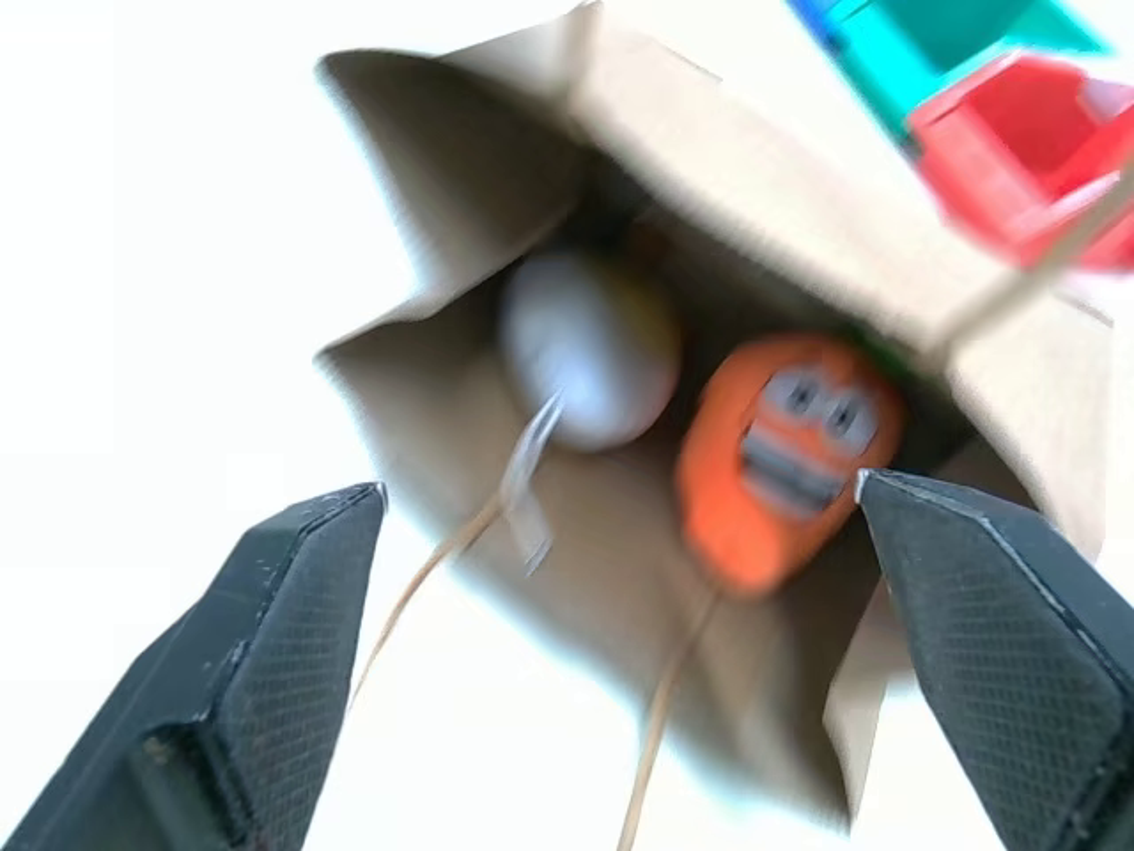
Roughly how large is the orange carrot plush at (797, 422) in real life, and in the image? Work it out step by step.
Physical size ≈ 7.3 cm
Edge pixels: (700, 554), (852, 349)
Size in pixels = √((852 − 700)² + (554 − 349)²) = 255 px
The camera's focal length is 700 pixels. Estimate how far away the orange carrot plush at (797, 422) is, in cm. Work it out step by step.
Depth = focal length × physical size ÷ size in pixels = 700 × 7.3 ÷ 255 = 20.0 cm
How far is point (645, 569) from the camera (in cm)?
20.4
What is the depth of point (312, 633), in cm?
7.3
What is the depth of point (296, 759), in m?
0.069
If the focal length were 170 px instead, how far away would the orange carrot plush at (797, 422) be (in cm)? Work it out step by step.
Depth = focal length × physical size ÷ size in pixels = 170 × 7.3 ÷ 255 = 4.9 cm
